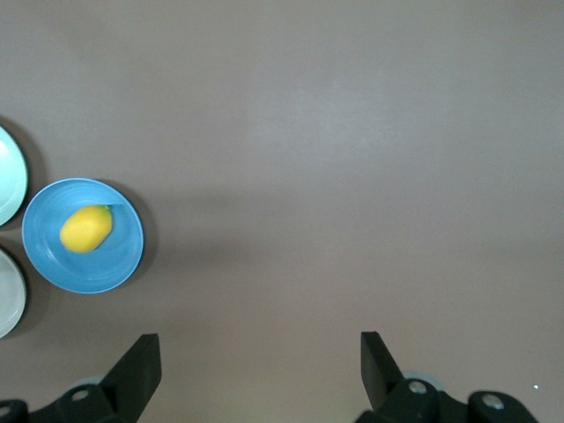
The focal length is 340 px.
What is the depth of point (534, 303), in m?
0.640
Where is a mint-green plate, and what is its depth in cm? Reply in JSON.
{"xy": [12, 163], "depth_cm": 55.6}
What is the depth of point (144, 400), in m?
0.133
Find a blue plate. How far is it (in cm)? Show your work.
Location: (94, 272)
Edge pixels: (22, 235), (143, 235)
Size in the image = 143 - 22 = 121 px
True size ≈ 20.1 cm
Depth = focal length × true size / size in the image = 340 × 20.1 / 121 = 56.5 cm
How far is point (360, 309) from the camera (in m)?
0.632
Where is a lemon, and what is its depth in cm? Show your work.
Location: (86, 228)
Edge pixels: (74, 214), (101, 241)
Size in the image = √((101 - 74)² + (241 - 214)²) = 38 px
True size ≈ 5.9 cm
Depth = focal length × true size / size in the image = 340 × 5.9 / 38 = 52.8 cm
